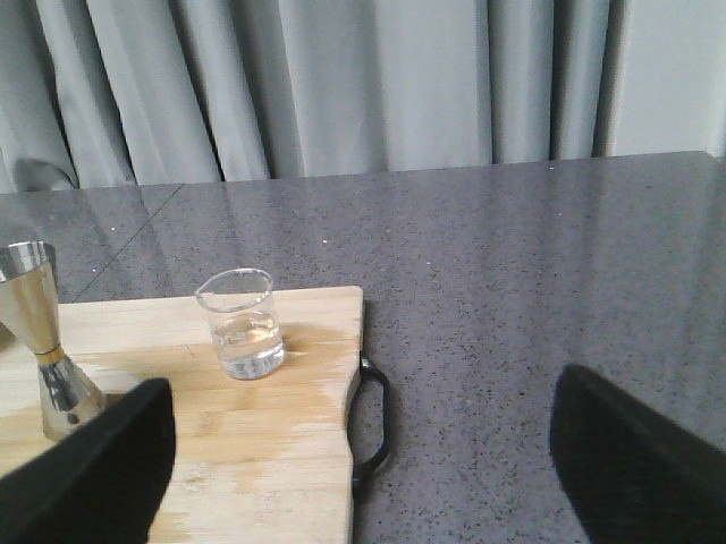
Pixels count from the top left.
> Can you tell me whether the black handle at [374, 424] or the point at [582, 37] is closer to the camera?
The black handle at [374, 424] is closer to the camera.
> depth from camera for the point at [196, 334]
Report lengths in centimetres.
It's roughly 42.5 cm from the lens.
> How far back from the lens is the point at [123, 192]? Report lengths in centimetres.
That's 75.8 cm.
> Give the depth of the jigger at [47, 340] relative to the camera. Report lengths in centimetres.
The jigger at [47, 340] sits about 32.1 cm away.
> depth of the point at [44, 363]
Report lengths in centimetres.
Looks like 32.8 cm.
> The point at [44, 363] to the jigger at [47, 340], how far? Report lengths in centimetres.
I get 1.7 cm.
> Distance of the point at [390, 59] from the lens? Report lengths in centimetres.
Somewhere near 68.8 cm.
